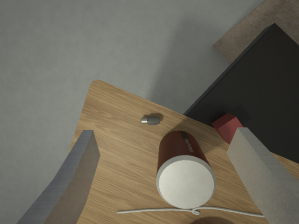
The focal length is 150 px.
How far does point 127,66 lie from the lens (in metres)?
1.003

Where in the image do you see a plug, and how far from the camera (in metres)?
(151,120), 0.271 metres

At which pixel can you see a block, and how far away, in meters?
[227,127], 0.242 meters

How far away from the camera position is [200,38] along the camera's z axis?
926 millimetres

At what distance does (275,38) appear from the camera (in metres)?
0.243

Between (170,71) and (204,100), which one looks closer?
(204,100)

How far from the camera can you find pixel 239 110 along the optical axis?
26.8 cm

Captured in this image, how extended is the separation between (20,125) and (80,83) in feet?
1.999

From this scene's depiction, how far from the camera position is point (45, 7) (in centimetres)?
99.0

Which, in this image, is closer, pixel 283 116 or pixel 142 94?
pixel 283 116

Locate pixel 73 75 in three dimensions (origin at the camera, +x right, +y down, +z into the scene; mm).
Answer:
(-534, -256, 1052)

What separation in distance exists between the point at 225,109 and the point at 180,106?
2.446 ft

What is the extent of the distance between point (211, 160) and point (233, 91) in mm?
136

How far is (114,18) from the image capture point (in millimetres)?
958

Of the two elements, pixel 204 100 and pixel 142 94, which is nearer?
pixel 204 100

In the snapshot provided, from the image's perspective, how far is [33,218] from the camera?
47 millimetres

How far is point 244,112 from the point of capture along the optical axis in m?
0.268

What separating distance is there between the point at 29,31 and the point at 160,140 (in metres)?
1.273

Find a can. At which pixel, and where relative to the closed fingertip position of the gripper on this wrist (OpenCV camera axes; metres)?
[183, 172], offset (0.032, 0.055, 0.094)

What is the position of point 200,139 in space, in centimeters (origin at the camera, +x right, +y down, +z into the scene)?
(9.7, 5.2, 28.4)
